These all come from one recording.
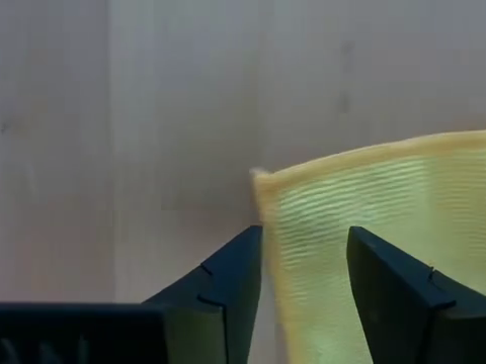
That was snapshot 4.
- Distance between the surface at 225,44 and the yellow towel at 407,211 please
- 0.085 m
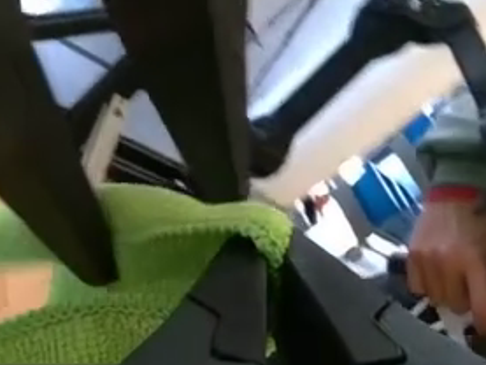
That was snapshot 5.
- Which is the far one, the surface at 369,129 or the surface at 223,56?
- the surface at 369,129
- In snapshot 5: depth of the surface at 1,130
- 0.102 m
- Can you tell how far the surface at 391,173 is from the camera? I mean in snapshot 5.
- 3.610 m
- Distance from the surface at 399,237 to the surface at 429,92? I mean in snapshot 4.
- 0.053 m
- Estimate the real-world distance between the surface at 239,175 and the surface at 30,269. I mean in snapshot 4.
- 0.075 m
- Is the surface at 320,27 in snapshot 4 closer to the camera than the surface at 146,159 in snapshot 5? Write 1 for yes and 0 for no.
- 1
